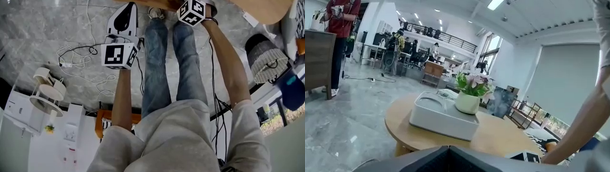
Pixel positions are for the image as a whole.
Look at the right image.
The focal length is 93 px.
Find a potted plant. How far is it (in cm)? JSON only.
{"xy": [468, 100], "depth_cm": 38.3}
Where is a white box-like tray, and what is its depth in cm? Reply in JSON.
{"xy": [444, 116], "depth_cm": 31.3}
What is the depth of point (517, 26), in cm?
209.6
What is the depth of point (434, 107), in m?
0.331
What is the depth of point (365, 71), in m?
2.037
